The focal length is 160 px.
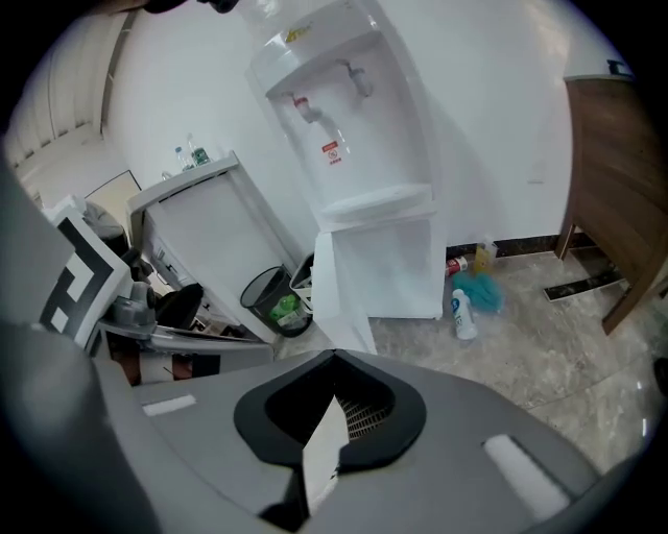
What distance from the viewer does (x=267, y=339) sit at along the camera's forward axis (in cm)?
65.7

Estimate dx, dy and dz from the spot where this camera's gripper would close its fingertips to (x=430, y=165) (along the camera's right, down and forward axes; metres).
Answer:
(0.173, -0.235, 0.116)

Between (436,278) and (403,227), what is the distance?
189 mm

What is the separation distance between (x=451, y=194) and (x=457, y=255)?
267 millimetres

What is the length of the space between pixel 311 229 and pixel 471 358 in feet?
2.429

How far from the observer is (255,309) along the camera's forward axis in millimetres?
587

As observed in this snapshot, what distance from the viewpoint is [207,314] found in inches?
25.19

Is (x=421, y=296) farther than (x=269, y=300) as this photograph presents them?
No

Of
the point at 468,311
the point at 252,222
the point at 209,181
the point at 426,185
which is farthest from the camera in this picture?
the point at 252,222

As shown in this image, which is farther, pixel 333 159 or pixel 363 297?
pixel 363 297

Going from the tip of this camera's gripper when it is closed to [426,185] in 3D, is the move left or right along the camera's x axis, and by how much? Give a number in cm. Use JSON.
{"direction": "right", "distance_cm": 17.3}

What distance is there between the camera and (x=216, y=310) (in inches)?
21.91

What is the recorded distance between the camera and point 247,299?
603 mm

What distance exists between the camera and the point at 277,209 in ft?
2.145

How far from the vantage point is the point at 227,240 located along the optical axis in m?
0.554

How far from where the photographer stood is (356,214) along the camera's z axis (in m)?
0.315

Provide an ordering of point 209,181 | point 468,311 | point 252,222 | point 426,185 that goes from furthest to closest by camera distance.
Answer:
point 252,222 > point 209,181 > point 468,311 > point 426,185

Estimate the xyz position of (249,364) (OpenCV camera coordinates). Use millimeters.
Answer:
(-65, 73, 102)

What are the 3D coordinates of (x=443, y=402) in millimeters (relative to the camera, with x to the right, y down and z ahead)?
(44, 54, 45)

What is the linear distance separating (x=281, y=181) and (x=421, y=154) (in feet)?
1.711

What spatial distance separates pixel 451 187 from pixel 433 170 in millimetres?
314

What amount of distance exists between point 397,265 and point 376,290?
0.391 ft

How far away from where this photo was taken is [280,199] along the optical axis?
61.9 centimetres

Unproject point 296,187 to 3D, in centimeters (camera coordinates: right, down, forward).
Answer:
(-14.9, -32.0, 56.6)

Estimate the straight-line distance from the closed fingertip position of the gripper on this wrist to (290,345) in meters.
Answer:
0.643

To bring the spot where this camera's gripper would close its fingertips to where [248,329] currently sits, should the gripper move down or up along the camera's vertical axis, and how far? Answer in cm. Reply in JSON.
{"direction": "down", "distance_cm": 20.0}

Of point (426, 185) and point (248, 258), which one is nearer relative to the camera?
point (426, 185)
